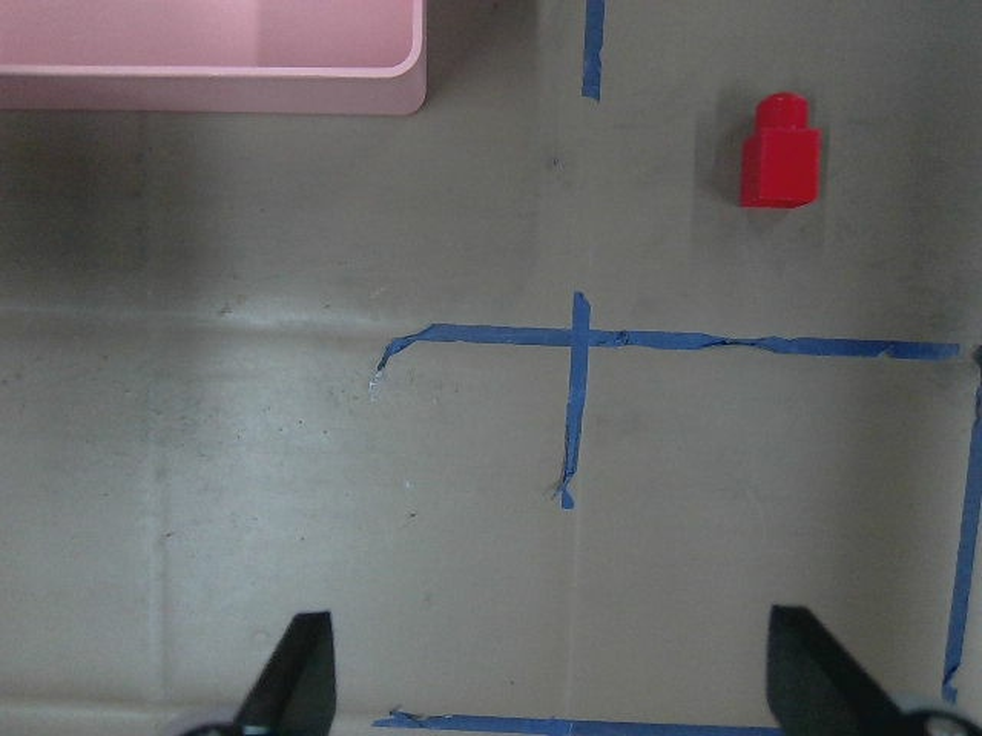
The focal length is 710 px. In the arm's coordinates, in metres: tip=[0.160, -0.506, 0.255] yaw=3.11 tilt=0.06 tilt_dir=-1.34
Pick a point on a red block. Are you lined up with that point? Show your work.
Red block: at (783, 152)
Going straight down, the gripper lands at: (523, 450)
Gap right in the picture ≈ 0.138 m
Gap up in the picture ≈ 0.160 m
Picture right, in the arm's axes = (cos(yaw), sin(yaw)) = (cos(3.11), sin(3.11)) = (-1.000, 0.032)
Picture up, in the arm's axes = (-sin(yaw), cos(yaw)) = (-0.032, -1.000)
Move = gap right × picture right + gap up × picture up = 0.138 × (-1.000, 0.032) + 0.160 × (-0.032, -1.000) = (-0.143, -0.156) m
Target = tip + move = (0.160, -0.506) + (-0.143, -0.156) = (0.017, -0.662) m
Length of the move = √((-0.143)² + (-0.156)²) = 0.212 m
Lined up (within 0.02 m)? 0.212 ≥ 0.02, so no
